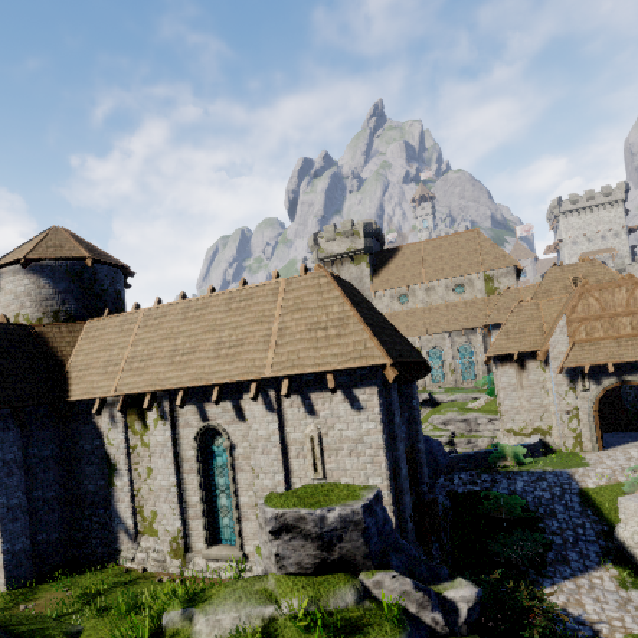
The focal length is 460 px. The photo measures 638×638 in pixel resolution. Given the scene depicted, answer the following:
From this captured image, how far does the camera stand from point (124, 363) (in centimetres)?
1570

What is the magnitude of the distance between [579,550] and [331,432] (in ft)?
37.8

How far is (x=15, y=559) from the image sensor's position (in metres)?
13.2

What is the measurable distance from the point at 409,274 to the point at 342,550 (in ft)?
156

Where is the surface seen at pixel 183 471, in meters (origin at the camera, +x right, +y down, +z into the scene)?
(-4.51, 5.09, 14.41)

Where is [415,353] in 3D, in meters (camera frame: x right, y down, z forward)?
(3.46, 1.38, 17.47)

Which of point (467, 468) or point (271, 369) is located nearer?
point (271, 369)

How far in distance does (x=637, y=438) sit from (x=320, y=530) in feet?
89.6

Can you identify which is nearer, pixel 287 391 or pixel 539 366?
pixel 287 391

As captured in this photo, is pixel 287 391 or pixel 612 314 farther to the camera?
pixel 612 314

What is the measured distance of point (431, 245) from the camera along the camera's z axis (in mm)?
56781

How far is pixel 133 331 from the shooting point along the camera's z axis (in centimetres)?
1667

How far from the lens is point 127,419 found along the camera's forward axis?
15335 millimetres

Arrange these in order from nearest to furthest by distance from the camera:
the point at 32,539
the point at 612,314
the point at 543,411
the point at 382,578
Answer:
the point at 382,578, the point at 32,539, the point at 612,314, the point at 543,411

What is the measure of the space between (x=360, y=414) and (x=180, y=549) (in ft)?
24.9

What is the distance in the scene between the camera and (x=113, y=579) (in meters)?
13.3

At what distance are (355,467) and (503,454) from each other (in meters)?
15.5

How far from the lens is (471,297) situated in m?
52.4

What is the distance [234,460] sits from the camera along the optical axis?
45.4 feet

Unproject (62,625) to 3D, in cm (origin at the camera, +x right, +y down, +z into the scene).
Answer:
(-605, 724, 957)

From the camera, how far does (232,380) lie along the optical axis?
13.4 m

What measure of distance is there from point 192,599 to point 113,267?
15.7 m

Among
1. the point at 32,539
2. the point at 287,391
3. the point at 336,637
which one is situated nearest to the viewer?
the point at 336,637
